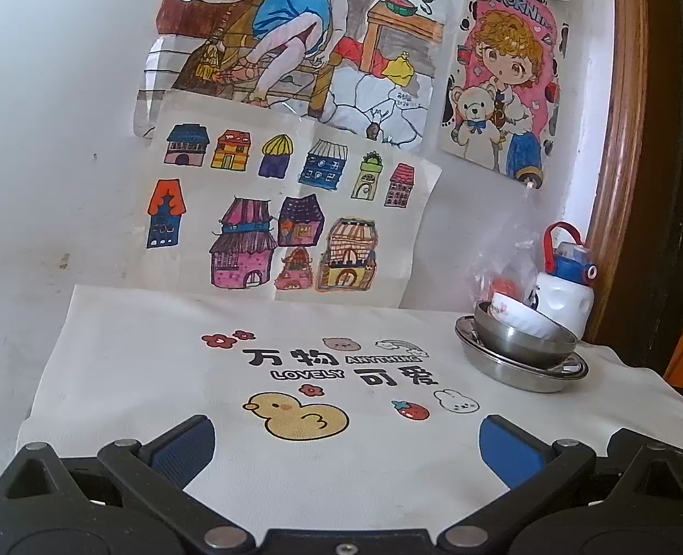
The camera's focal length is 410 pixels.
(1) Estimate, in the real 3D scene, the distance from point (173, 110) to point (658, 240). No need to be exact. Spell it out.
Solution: Eight hundred seventy-four millimetres.
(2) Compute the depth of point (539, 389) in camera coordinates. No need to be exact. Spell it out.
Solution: Three hundred seventy-nine millimetres.
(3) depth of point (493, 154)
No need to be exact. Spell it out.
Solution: Six hundred ten millimetres.
